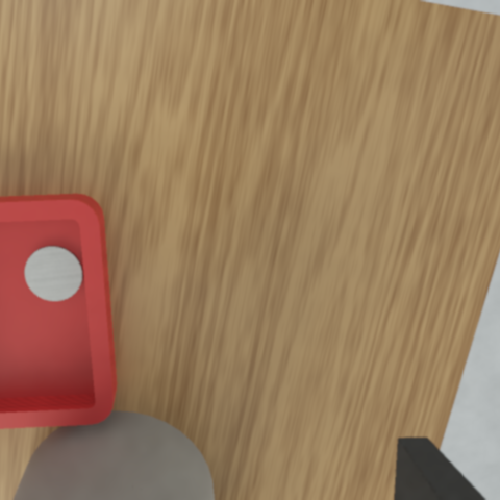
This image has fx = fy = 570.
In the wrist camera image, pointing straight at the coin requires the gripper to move up.
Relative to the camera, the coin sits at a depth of 0.232 meters.
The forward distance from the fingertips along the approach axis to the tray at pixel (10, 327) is 0.118 meters.
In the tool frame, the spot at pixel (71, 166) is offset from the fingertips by 0.037 meters to the left, 0.063 meters up and 0.118 meters forward.
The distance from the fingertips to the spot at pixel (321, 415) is 0.152 meters.
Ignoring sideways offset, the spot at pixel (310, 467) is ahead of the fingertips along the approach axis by 0.126 meters.
